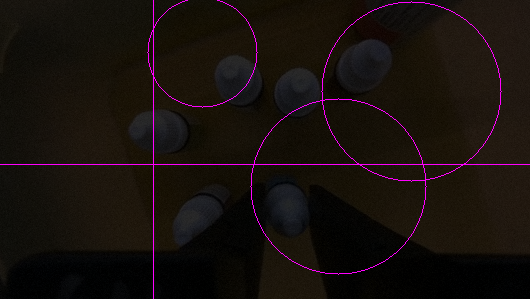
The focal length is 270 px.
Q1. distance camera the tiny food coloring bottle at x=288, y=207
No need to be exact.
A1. 4 inches

